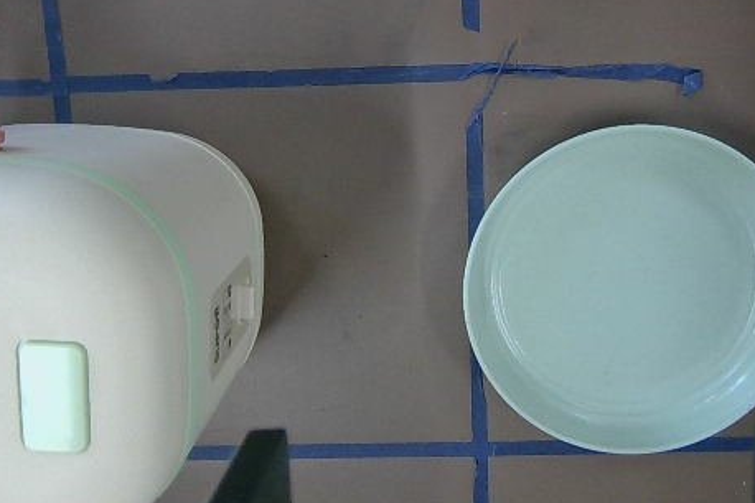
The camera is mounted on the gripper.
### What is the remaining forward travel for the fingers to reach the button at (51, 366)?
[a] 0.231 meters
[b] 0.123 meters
b

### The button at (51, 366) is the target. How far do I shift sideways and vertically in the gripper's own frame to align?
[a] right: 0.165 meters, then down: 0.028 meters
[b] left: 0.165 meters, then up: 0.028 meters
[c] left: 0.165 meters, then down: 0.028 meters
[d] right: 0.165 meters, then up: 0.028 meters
c

